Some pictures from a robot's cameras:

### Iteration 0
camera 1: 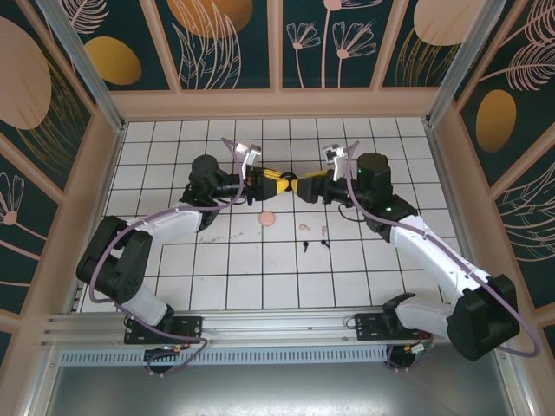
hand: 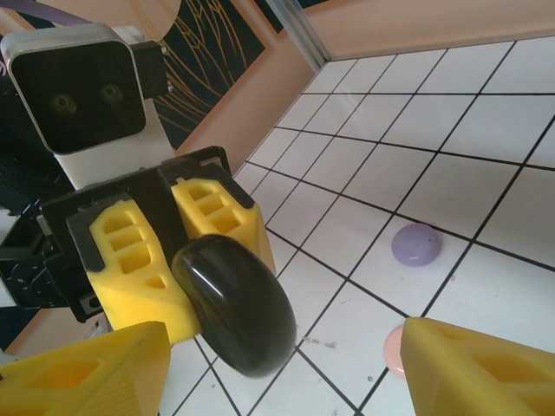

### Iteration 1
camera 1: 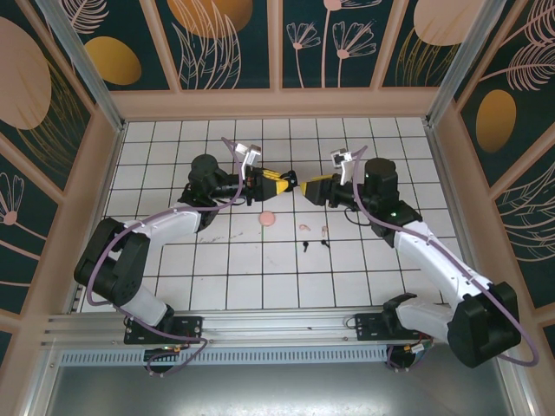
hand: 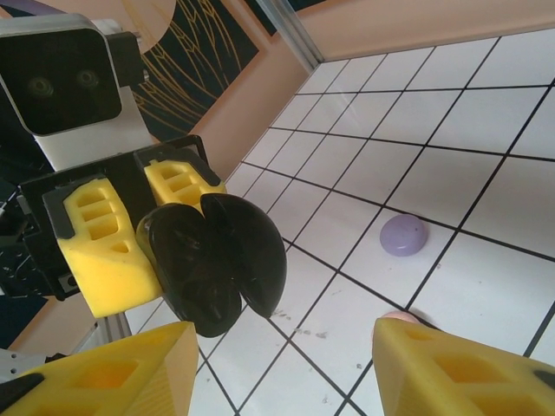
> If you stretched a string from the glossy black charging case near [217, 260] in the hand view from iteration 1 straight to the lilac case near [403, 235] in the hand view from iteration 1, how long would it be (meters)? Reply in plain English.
Approximately 0.297 metres.
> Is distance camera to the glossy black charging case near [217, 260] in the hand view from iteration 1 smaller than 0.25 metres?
yes
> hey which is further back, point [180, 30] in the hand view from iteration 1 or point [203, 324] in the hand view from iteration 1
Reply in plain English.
Farther: point [180, 30] in the hand view from iteration 1
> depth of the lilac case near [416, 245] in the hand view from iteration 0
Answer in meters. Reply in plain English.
I'd estimate 0.356 metres.
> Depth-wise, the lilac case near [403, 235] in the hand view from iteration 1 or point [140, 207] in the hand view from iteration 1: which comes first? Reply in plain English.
That would be point [140, 207] in the hand view from iteration 1.
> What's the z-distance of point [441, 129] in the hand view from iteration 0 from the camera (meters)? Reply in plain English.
Somewhere near 0.454 metres.
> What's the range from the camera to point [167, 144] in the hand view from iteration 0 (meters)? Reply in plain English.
Depth: 0.179 metres.
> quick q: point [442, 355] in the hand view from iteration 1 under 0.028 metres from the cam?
no
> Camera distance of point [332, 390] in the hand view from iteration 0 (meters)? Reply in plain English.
Looks like 0.342 metres.
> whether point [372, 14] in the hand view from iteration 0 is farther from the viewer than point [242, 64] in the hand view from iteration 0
no
